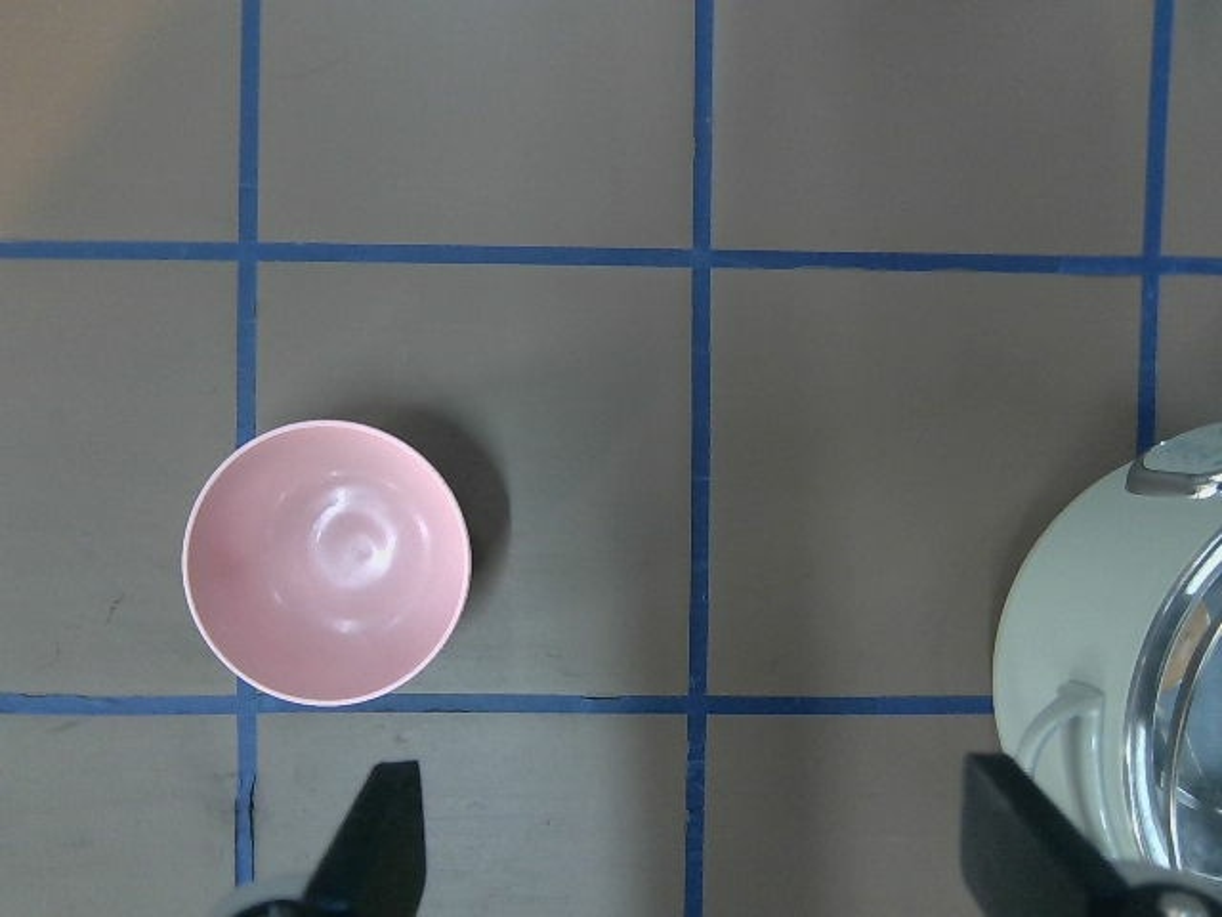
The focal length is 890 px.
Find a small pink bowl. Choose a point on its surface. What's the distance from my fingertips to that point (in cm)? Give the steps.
Where the fingertips would meet: pixel (684, 779), depth: about 16.0 cm
Small pink bowl: pixel (325, 543), depth: about 46.1 cm
Ahead = object depth - fingertip depth = 46.1 - 16.0 = 30.1 cm
Right of the fingertips: about -16.4 cm
Down from the fingertips: about -1.5 cm
Distance = sqrt(ahead^2 + right^2 + down^2) = sqrt(30.1^2 + (-16.4)^2 + (-1.5)^2) = 34.3 cm
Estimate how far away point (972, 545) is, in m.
0.477
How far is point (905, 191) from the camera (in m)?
0.475
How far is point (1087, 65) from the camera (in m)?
0.476
